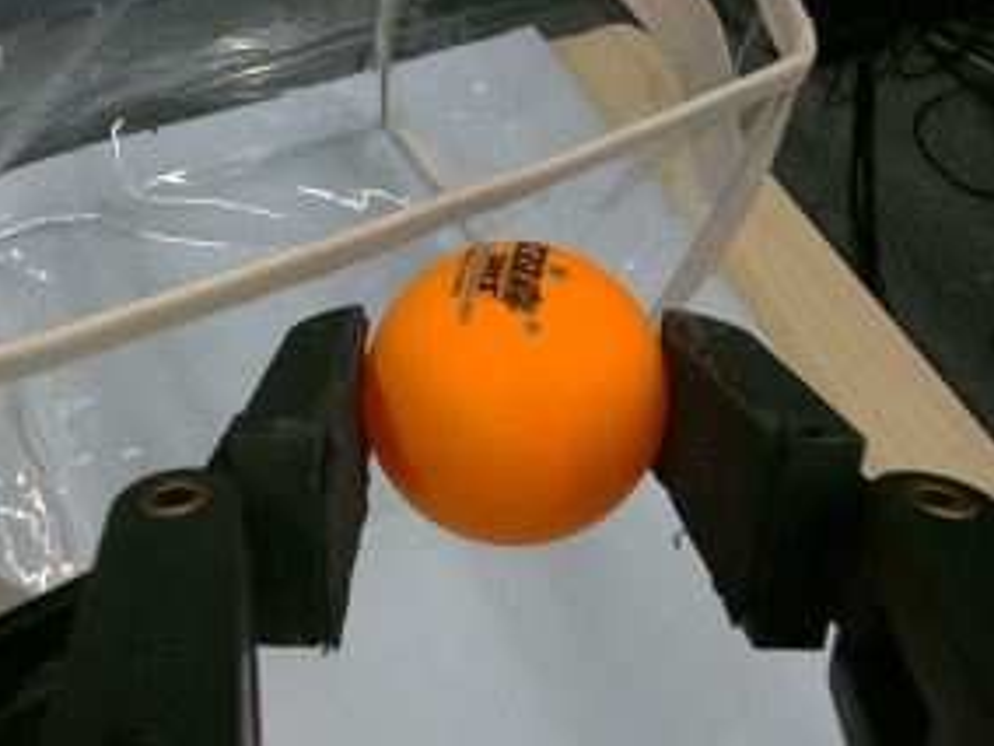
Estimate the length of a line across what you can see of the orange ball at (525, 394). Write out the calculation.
Actual span ≈ 3.3 cm
Endpoints: (365, 394), (666, 394)
Apparent span = 666 - 365 = 301 px
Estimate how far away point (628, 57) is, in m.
0.500
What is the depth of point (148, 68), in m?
0.330
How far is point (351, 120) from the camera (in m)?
0.426
